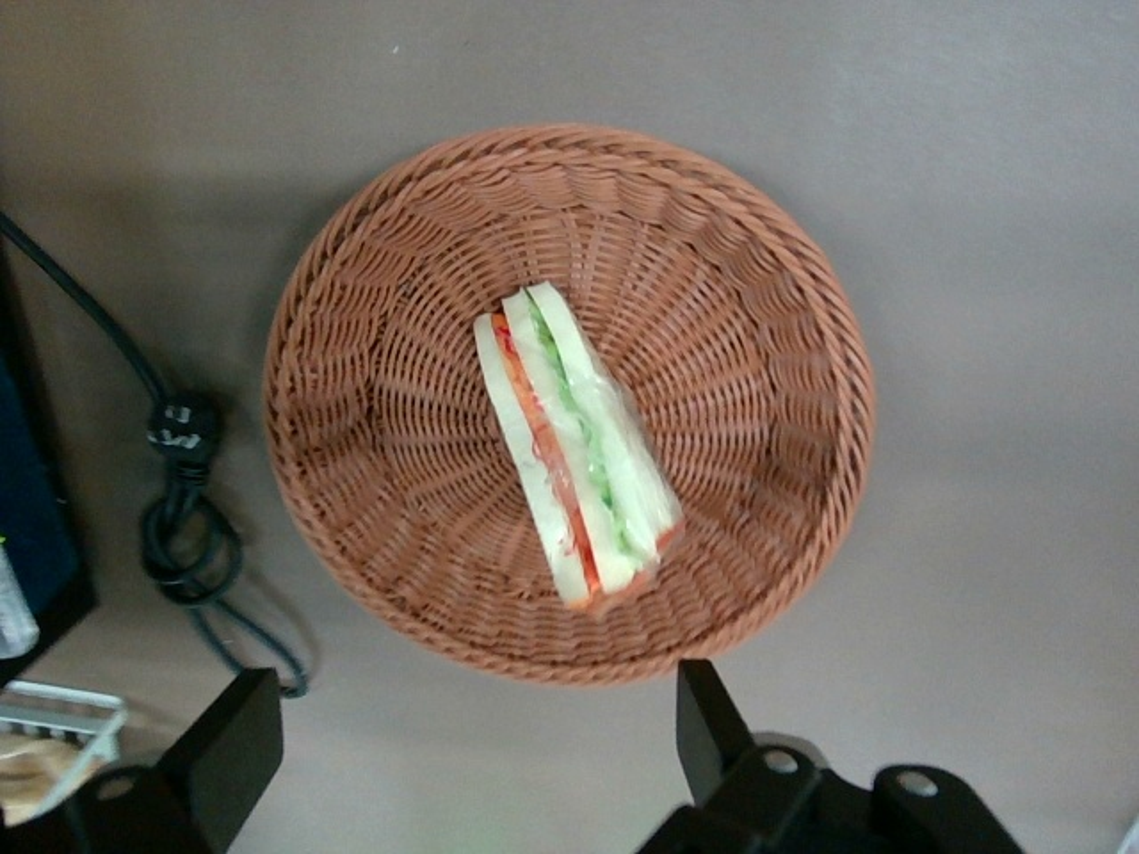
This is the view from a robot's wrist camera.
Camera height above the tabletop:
356 mm
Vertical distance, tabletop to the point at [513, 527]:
16 mm
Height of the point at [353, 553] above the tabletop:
48 mm
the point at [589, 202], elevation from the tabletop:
19 mm
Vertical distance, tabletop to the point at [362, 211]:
51 mm
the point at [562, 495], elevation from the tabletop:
108 mm
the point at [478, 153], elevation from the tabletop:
54 mm
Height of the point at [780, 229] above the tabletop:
56 mm
